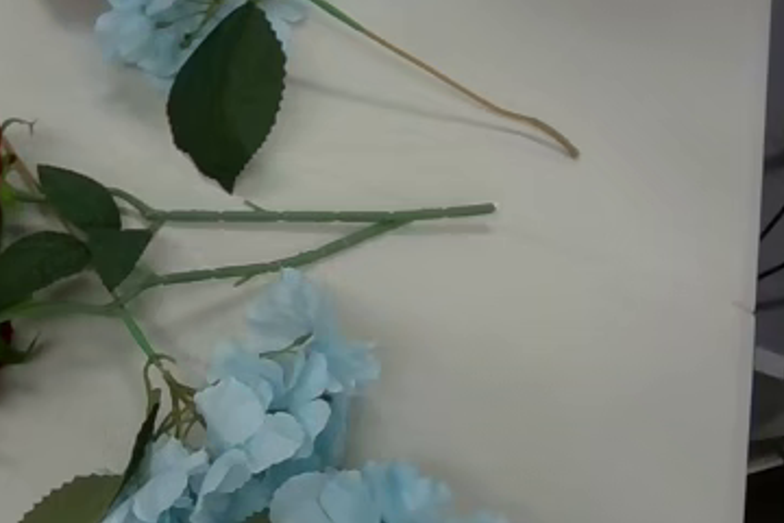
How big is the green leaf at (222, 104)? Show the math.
True size ≈ 8.6 cm
Edges: (189, 155), (271, 29)
Size in pixels = √((271 − 189)² + (155 − 29)²) = 150 px
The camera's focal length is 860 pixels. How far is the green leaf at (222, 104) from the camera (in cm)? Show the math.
Distance from the camera = focal length × true size / size in pixels = 860 × 8.6 / 150 = 49.3 cm
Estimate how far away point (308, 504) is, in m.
0.36
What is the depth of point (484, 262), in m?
0.50
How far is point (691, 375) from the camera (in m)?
0.49
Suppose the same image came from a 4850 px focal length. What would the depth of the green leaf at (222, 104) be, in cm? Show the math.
Distance from the camera = focal length × true size / size in pixels = 4850 × 8.6 / 150 = 278.1 cm
